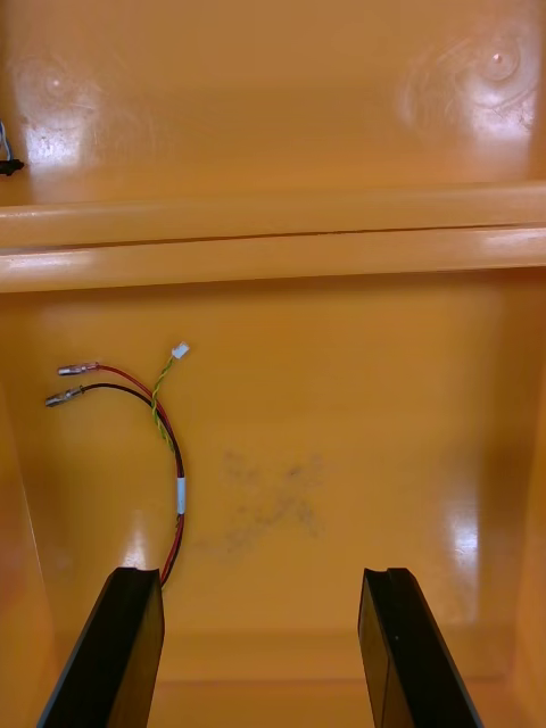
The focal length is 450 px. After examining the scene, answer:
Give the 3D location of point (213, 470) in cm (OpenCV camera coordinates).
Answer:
(-2.9, 6.2, 26.1)

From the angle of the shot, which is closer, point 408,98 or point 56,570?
point 408,98

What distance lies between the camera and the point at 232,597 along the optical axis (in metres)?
0.28

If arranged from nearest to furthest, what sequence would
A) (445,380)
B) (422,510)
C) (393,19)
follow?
(393,19) < (445,380) < (422,510)

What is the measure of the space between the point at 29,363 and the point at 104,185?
104 millimetres

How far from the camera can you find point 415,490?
10.30 inches

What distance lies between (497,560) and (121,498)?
0.762 ft

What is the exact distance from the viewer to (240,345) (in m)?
0.24

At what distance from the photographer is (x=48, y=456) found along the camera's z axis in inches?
10.27

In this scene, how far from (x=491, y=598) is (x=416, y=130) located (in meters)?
0.28

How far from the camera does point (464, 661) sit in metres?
0.29

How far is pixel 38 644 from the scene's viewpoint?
0.914ft

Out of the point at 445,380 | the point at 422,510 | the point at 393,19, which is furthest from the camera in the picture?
the point at 422,510

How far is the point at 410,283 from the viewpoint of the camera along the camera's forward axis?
0.23m

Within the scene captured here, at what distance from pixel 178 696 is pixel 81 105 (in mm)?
357

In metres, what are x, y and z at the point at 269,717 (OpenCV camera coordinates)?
(0.004, 0.227, 0.285)

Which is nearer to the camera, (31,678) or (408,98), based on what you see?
(408,98)

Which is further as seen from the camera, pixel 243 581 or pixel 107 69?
pixel 243 581

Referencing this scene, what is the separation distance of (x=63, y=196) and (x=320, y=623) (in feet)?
0.96

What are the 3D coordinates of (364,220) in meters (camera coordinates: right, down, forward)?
(0.037, -0.052, 0.163)

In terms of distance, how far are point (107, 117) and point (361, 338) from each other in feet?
0.55

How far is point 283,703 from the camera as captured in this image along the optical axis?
11.46 inches

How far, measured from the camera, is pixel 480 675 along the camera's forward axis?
29.5cm
